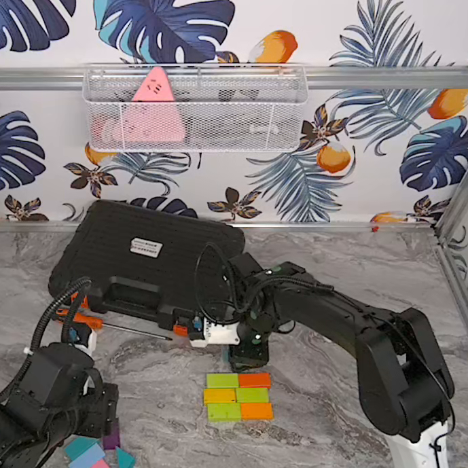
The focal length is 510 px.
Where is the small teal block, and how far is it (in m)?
(126, 464), 0.861 m
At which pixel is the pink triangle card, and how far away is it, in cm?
(153, 108), 94.0 cm
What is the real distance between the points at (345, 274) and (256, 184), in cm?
29.1
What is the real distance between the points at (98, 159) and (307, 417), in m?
0.70
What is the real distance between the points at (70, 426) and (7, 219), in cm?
80.6
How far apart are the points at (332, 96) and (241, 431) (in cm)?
67.5
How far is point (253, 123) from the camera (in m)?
0.97
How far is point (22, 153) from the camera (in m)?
1.13
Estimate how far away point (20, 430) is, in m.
0.51
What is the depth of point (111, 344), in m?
1.03
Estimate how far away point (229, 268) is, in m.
0.84
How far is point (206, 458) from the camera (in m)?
0.89
